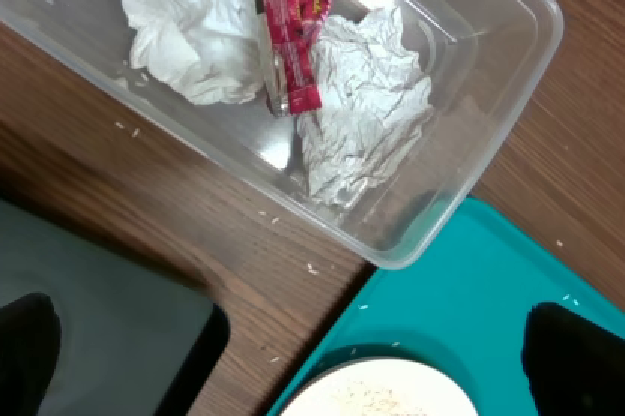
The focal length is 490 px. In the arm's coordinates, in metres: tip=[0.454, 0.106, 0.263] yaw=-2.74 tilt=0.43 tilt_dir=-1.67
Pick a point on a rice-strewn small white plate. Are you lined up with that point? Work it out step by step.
Rice-strewn small white plate: at (376, 388)
Where the gripper would land: (212, 166)
Error right in the picture ≈ 0.128 m
Error up in the picture ≈ -0.180 m
Picture right, in the arm's axes = (cos(yaw), sin(yaw)) = (cos(-2.74), sin(-2.74)) = (-0.920, -0.391)
Picture up, in the arm's axes = (-sin(yaw), cos(yaw)) = (0.391, -0.920)
Move = error right × picture right + error up × picture up = 0.128 × (-0.920, -0.391) + (-0.180) × (0.391, -0.920) = (-0.188, 0.116) m
Goal = tip + move = (0.454, 0.106) + (-0.188, 0.116) = (0.266, 0.222) m
Distance to move = √((-0.188)² + 0.116²) = 0.221 m
Lined up (within 0.02 m)? 0.221 ≥ 0.02, so no
